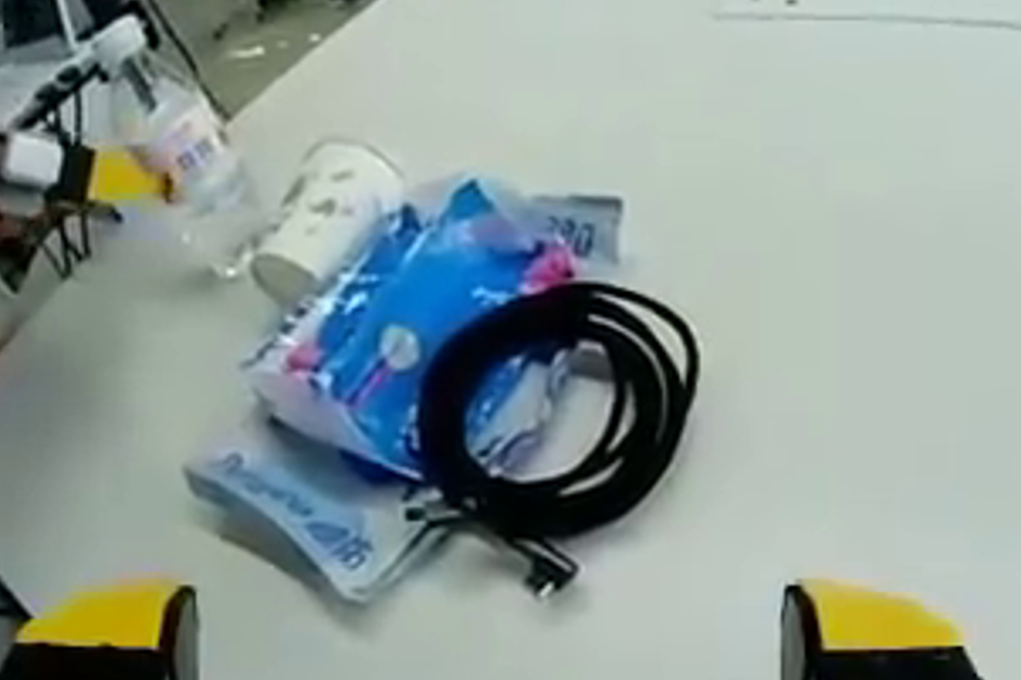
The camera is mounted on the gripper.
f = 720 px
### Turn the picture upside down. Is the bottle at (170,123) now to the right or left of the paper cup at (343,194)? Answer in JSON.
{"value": "right"}

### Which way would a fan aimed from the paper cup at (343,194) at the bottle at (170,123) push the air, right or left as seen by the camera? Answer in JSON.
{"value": "left"}

